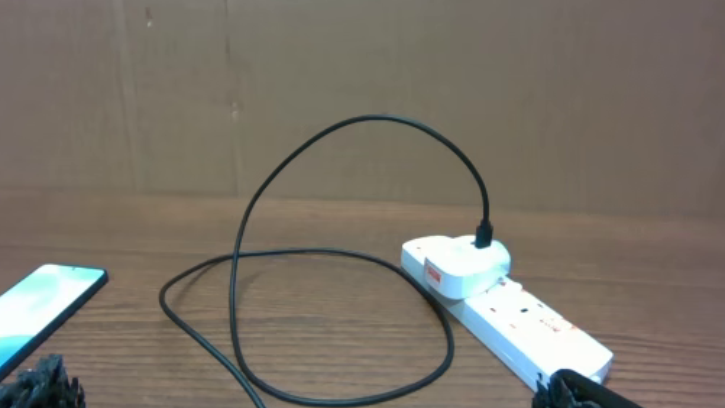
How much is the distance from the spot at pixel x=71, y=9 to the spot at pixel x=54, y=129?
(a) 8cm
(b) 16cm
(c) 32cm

(b) 16cm

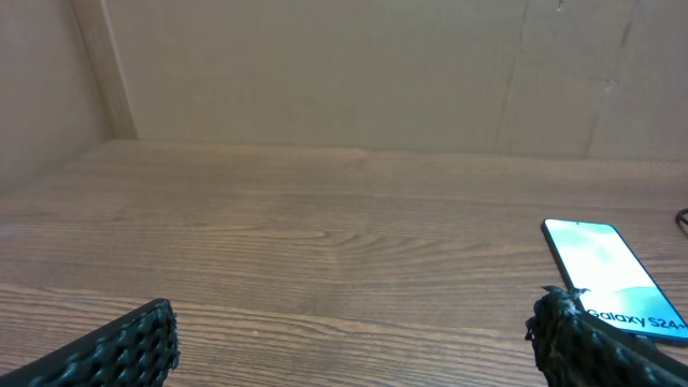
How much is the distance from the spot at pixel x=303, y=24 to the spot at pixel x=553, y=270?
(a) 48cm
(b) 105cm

(a) 48cm

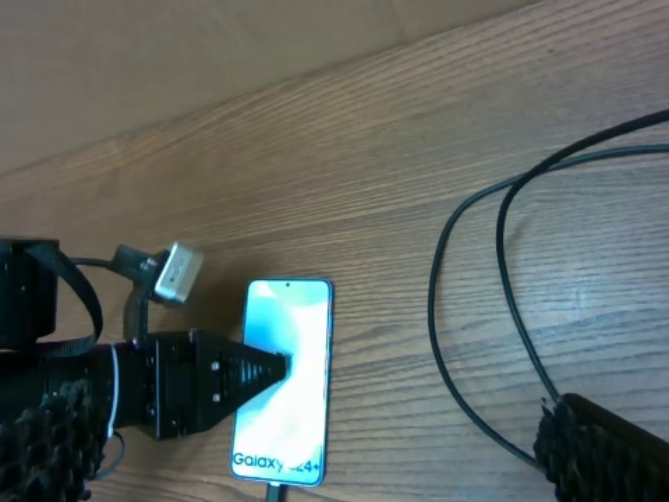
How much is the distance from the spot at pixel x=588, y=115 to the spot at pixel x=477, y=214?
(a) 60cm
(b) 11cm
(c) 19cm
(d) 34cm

(b) 11cm

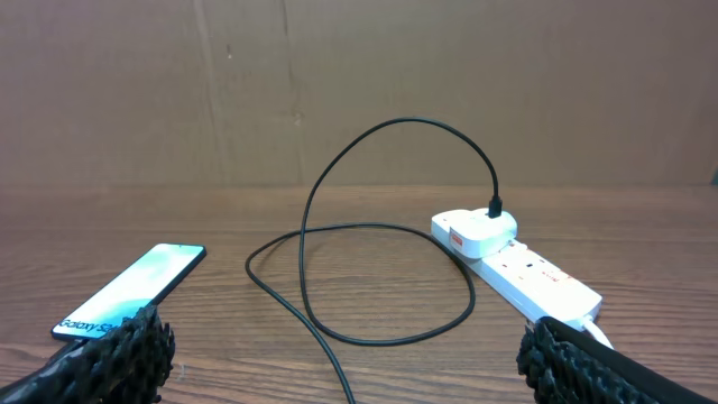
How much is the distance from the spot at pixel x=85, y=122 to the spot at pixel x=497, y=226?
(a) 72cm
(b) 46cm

(a) 72cm

